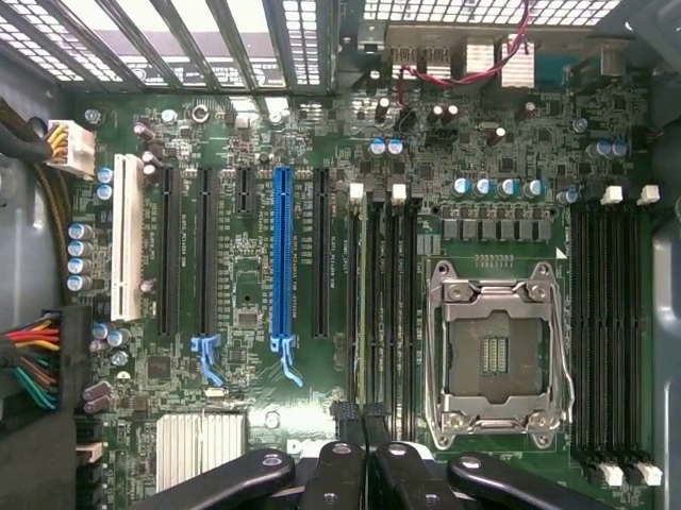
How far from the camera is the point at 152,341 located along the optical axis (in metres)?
0.229

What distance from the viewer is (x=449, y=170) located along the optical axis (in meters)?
0.235

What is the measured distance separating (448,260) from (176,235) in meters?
0.150

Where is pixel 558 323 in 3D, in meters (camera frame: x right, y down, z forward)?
(0.121, 0.035, 0.230)

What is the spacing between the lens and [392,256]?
232mm

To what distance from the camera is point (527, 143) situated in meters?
0.237

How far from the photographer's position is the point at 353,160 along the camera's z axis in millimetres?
234

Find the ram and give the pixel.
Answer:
[363, 308]

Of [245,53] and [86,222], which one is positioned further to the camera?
[86,222]

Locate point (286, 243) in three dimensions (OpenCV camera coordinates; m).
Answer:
(-0.028, -0.009, 0.224)

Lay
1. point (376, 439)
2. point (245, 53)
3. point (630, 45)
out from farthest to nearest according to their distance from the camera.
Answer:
point (630, 45)
point (245, 53)
point (376, 439)

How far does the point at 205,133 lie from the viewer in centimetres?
23.2

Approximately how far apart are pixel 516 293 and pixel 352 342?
0.095 metres

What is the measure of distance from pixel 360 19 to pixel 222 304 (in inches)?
6.32

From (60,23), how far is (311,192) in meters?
0.131

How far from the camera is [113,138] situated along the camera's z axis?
9.08 inches

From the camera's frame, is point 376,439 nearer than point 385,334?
Yes

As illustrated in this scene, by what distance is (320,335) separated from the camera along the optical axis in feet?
0.742
